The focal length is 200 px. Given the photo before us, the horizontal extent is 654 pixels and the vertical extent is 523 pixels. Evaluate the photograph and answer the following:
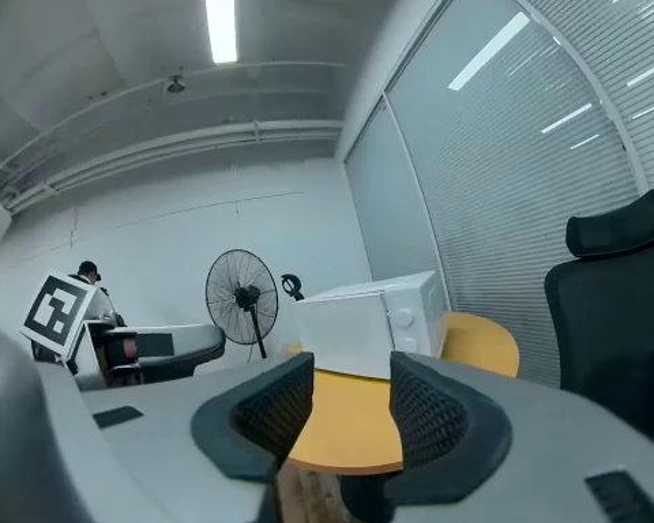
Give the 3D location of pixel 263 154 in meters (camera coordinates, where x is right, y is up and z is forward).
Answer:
(-0.832, 1.351, 2.411)

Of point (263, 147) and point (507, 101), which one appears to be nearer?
point (507, 101)

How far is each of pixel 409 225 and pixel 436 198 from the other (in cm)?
33.8

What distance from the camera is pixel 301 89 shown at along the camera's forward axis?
1989mm

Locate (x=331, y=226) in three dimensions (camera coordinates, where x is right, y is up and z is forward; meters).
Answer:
(0.052, 0.407, 2.386)

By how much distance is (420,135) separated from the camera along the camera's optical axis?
1.09 m

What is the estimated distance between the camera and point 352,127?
1893 mm

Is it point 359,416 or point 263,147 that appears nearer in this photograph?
point 359,416

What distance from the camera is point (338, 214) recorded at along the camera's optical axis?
2.42m

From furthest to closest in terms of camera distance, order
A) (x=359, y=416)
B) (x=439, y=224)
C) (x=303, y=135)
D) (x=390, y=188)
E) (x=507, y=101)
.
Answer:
1. (x=303, y=135)
2. (x=390, y=188)
3. (x=439, y=224)
4. (x=507, y=101)
5. (x=359, y=416)

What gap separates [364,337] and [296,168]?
2.41m

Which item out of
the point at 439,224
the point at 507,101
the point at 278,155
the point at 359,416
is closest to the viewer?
the point at 359,416

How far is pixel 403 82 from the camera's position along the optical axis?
106.3 centimetres

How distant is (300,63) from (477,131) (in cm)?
169.4

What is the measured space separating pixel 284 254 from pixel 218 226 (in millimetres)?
812

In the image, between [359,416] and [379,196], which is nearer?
[359,416]

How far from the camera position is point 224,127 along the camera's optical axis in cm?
177.3

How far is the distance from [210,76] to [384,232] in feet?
8.84

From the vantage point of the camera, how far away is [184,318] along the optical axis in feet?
6.60

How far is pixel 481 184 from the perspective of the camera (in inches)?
31.27

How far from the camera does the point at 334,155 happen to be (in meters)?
2.54

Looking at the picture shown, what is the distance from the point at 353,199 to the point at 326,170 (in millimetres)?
603

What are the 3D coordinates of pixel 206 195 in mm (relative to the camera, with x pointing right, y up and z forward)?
(-1439, 758, 2218)
